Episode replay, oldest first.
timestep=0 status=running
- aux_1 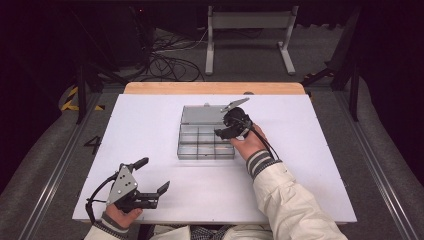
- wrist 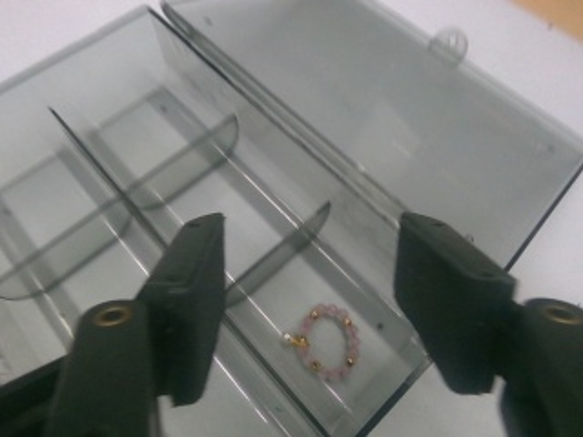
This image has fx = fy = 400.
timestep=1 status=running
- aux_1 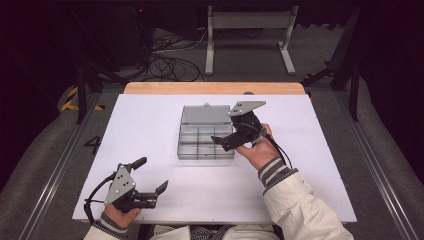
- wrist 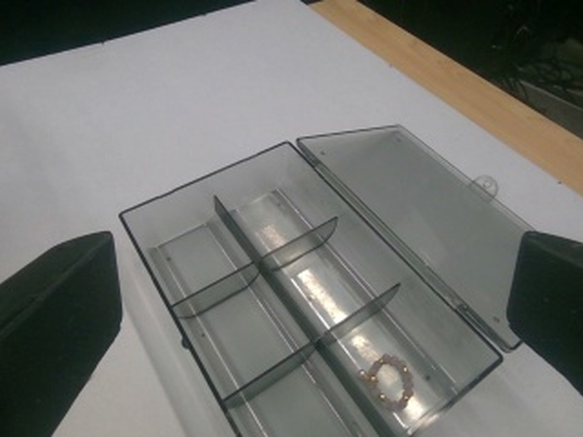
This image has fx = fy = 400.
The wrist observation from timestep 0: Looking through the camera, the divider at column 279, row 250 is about 6 in away.
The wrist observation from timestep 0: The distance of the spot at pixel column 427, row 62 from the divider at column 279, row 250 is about 6 in.
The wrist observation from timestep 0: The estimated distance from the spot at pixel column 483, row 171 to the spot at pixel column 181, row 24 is 6 in.
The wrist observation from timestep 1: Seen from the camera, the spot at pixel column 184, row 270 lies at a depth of 10 in.
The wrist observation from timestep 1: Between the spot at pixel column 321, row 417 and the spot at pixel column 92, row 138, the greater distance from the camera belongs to the spot at pixel column 92, row 138.
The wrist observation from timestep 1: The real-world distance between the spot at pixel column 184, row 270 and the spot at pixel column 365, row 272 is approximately 5 in.
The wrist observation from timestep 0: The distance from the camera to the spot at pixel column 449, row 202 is 7 in.
